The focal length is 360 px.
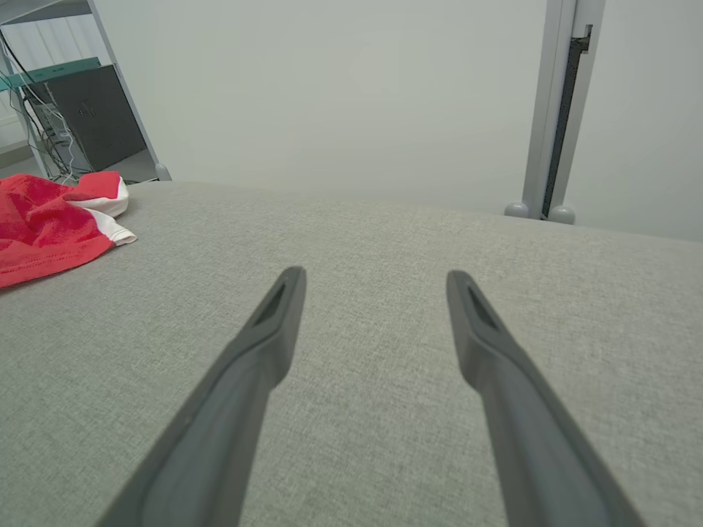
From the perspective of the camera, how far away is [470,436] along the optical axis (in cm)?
15.5

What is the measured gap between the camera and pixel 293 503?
147 mm

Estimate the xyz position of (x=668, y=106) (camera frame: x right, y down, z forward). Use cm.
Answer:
(41.2, -20.5, 41.7)

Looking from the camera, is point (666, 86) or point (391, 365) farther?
point (666, 86)

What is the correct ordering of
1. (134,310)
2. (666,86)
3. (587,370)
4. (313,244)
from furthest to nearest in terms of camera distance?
(666,86) → (313,244) → (134,310) → (587,370)

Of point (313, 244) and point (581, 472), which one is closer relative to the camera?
point (581, 472)

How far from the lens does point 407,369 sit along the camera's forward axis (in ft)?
0.62

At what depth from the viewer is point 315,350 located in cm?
20.9

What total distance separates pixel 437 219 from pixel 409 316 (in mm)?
144

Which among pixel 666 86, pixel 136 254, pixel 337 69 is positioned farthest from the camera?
pixel 337 69

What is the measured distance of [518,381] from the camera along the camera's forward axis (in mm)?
67

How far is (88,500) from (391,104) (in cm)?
61.4

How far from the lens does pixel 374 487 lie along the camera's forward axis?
14.6cm

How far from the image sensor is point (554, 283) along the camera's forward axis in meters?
0.23

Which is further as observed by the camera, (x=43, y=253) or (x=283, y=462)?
(x=43, y=253)

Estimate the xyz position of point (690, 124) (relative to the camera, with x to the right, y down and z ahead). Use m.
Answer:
(0.441, -0.182, 0.414)

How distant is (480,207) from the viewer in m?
0.62

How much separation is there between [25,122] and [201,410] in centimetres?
250.7

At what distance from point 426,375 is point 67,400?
0.669ft

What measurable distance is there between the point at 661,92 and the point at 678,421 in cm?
47.1

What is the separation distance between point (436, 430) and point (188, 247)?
27.6 centimetres

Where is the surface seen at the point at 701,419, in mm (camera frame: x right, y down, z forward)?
(157, 70, 143)

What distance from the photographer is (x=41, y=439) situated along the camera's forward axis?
193mm
